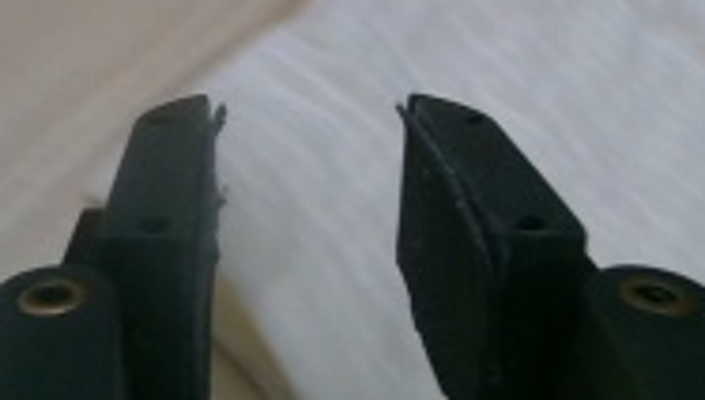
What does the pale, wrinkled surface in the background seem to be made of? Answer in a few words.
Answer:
White fabric
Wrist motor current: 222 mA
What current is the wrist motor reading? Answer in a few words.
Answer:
222 mA
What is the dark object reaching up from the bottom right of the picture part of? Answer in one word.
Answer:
Gripper
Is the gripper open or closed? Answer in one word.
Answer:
Open
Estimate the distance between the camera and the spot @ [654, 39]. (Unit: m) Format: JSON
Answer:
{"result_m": 0.236}
